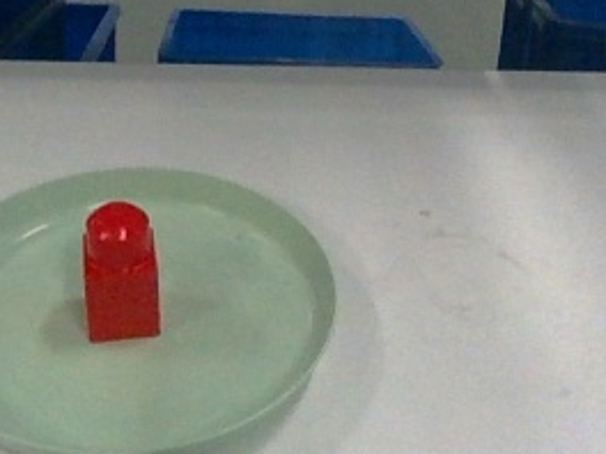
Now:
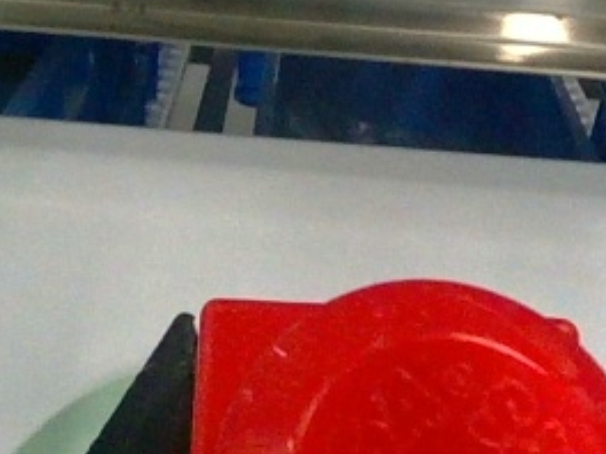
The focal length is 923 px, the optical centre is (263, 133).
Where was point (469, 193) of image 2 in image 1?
[334, 87]
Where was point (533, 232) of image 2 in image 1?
[385, 108]
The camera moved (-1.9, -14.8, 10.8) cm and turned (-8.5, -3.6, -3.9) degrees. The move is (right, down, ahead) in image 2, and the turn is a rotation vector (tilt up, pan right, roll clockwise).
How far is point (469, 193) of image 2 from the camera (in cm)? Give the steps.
In image 1: (334, 87)
Lens distortion: small
Corrected for the turn = (334, 87) rotated by (8.5, 3.6, 3.9) degrees = (402, -46)
Disparity in y = -46 − 193 = -239 px
Pixels from centre = -46 − 133 = -179 px
Depth = (focal length × move down − pixels from centre × move ahead) / disparity = (923 × (-14.8) − (-179) × 10.8) / (-239) = (-13660.4 − (-1933.2)) / (-239) = -11727.2 / (-239) = 49.1 cm
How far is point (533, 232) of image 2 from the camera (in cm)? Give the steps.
In image 1: (385, 108)
Lens distortion: small
Corrected for the turn = (385, 108) rotated by (8.5, 3.6, 3.9) degrees = (453, -21)
Disparity in y = -21 − 232 = -253 px
Pixels from centre = -21 − 133 = -154 px
Depth = (focal length × move down − pixels from centre × move ahead) / disparity = (923 × (-14.8) − (-154) × 10.8) / (-253) = (-13660.4 − (-1663.2)) / (-253) = -11997.2 / (-253) = 47.4 cm
